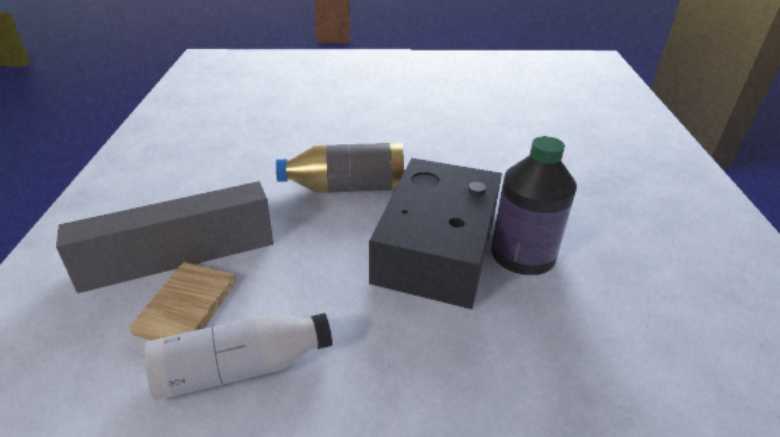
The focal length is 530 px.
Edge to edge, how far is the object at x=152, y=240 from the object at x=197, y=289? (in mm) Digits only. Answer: 6
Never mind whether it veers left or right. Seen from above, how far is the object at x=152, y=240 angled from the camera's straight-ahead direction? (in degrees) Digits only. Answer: 65
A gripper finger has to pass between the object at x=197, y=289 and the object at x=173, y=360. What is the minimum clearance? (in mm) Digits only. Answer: 9
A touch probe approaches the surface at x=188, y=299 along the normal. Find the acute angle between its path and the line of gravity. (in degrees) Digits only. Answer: 0
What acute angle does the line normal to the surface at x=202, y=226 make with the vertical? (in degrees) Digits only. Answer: 90
